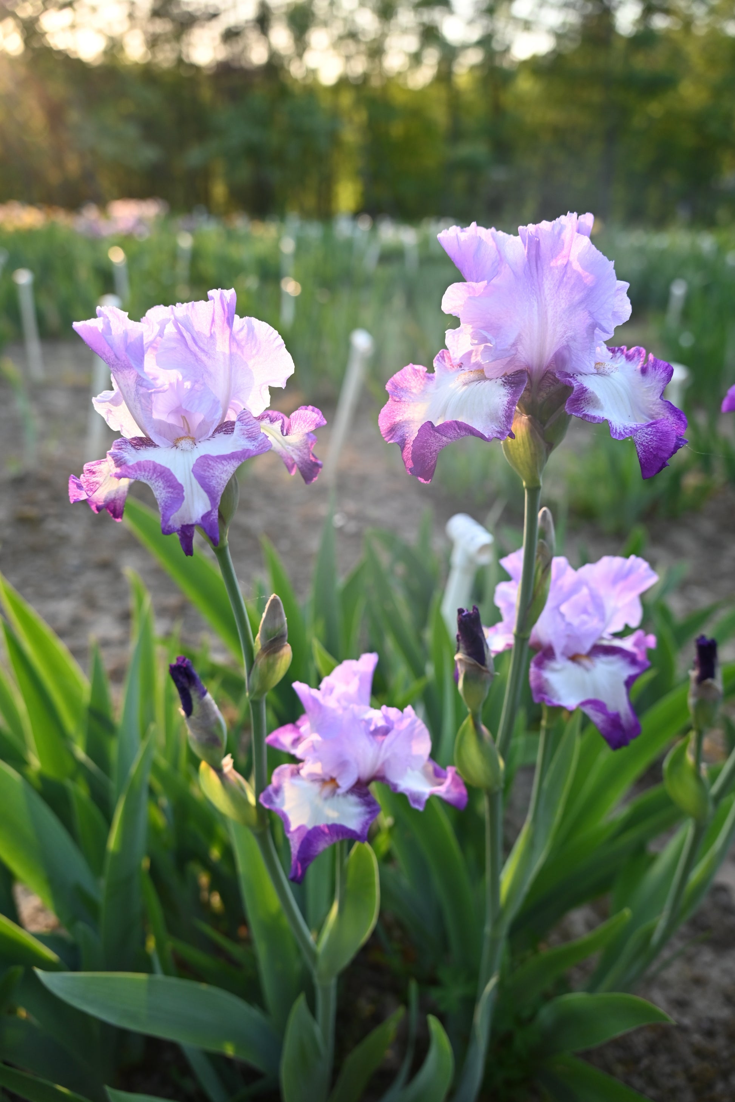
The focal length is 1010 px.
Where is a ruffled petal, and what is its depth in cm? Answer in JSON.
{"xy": [537, 295], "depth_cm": 45.3}
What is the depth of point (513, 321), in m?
0.46
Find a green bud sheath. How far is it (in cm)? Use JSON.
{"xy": [686, 781], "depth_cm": 61.7}
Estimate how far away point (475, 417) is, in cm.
45.1
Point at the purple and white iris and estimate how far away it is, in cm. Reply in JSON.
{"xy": [531, 348], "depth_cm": 46.2}
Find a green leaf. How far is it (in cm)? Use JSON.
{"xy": [172, 1012], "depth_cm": 62.1}
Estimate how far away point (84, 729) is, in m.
0.86
